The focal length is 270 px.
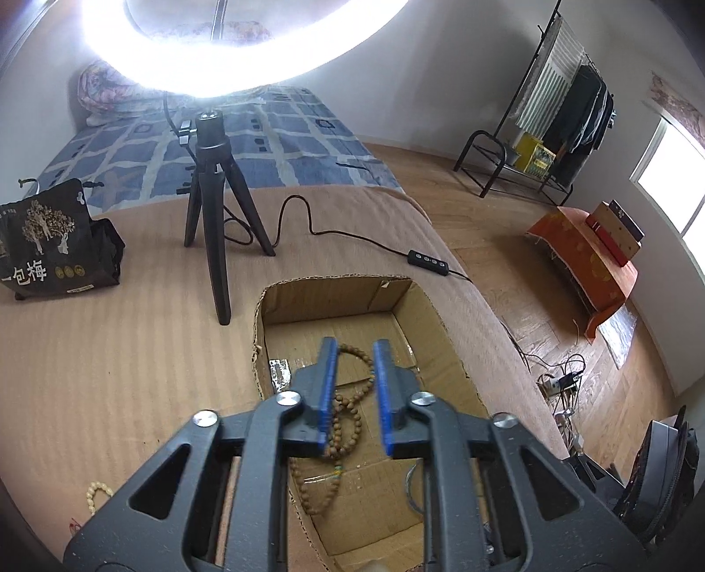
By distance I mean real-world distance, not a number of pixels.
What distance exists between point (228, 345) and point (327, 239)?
0.678ft

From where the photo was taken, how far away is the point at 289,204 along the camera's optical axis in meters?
0.413

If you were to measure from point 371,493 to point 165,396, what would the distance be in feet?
0.676

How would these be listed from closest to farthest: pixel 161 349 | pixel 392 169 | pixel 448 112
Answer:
pixel 161 349 < pixel 392 169 < pixel 448 112

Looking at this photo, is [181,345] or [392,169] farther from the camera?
[392,169]

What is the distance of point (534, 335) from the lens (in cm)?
87.4

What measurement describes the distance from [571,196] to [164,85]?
125.01 inches

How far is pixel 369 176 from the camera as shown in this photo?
22.89 inches

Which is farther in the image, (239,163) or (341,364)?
(239,163)

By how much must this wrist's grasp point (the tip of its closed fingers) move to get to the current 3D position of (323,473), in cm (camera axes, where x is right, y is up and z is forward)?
(-2.6, -13.3, 5.7)

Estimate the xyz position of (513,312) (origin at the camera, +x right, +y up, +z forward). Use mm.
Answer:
(622, -136, 923)

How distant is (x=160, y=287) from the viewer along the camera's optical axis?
259 millimetres

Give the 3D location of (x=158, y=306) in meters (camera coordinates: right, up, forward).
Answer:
(-0.218, -0.032, 0.244)

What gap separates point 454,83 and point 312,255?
1.798 meters

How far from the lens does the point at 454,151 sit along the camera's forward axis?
6.128 feet

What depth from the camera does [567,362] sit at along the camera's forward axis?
2.721 ft

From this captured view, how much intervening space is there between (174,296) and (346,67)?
58.62 inches

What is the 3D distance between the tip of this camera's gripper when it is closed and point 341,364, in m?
0.138

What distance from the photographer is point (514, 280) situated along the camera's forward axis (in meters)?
1.066

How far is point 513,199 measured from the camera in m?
1.788

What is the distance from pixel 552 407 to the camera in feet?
2.109

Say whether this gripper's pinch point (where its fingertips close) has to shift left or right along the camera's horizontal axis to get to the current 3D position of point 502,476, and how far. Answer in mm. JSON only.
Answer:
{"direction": "right", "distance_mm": 36}

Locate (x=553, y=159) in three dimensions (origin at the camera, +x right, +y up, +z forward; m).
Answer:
(1.607, 0.954, 1.583)

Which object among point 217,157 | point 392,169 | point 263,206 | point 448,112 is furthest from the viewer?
point 448,112

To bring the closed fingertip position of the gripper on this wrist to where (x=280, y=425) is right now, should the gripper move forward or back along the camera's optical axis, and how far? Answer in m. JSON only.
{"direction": "back", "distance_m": 0.066}

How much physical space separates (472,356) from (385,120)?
1631 millimetres

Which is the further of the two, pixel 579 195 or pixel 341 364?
pixel 579 195
